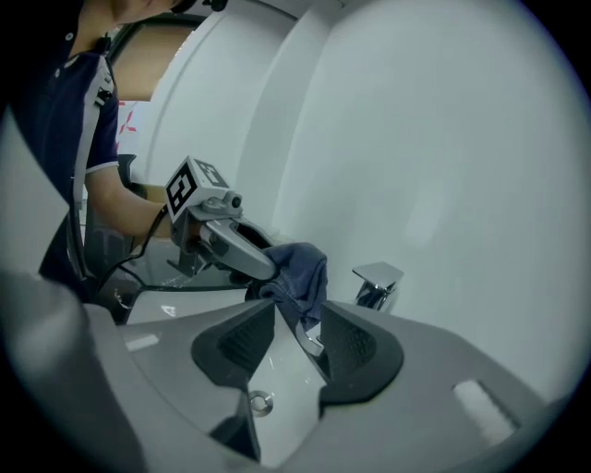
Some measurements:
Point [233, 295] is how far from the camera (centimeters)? about 28.8cm
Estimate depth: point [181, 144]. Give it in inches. about 18.3in
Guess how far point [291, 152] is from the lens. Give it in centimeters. about 55.1cm
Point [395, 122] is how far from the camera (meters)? about 0.212m
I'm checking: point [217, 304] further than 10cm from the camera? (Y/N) Y
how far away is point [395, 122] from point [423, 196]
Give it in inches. about 7.0in
